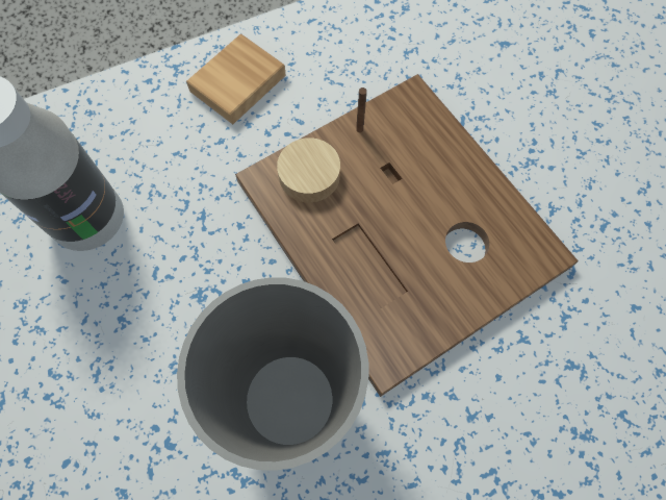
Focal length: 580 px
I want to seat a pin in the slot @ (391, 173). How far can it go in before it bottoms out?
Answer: roughly 0.8 centimetres
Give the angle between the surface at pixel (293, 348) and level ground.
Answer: roughly 83 deg
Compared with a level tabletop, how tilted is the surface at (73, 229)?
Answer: roughly 90 deg
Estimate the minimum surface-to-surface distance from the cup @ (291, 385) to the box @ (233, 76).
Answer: roughly 15.5 centimetres
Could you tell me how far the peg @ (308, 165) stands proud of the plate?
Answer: roughly 1.2 centimetres
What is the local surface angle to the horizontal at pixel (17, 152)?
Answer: roughly 66 deg
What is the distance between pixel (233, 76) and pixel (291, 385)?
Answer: roughly 20.6 centimetres
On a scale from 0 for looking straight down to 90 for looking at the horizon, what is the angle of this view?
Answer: roughly 22 deg
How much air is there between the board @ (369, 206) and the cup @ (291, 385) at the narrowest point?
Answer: roughly 1.5 centimetres
